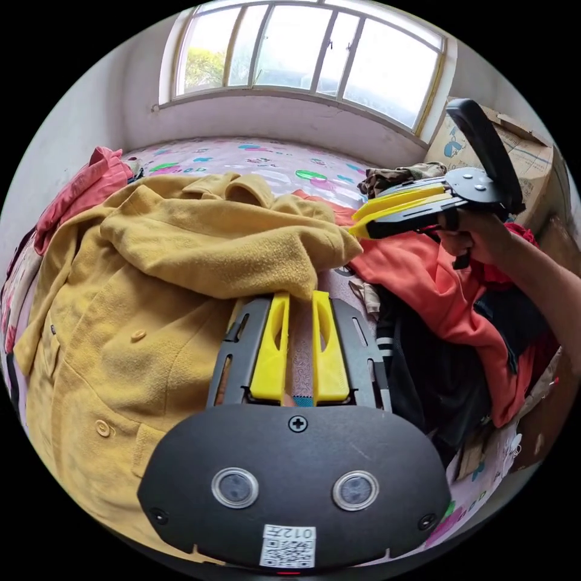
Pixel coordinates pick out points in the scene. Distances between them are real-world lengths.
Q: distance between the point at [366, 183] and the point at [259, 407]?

About 62.7 cm

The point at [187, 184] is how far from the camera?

About 27.5 cm

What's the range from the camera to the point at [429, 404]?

About 14.7 cm

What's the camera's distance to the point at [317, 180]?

About 56.1 cm

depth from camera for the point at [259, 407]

About 5.1 cm

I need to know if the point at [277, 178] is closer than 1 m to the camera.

Yep

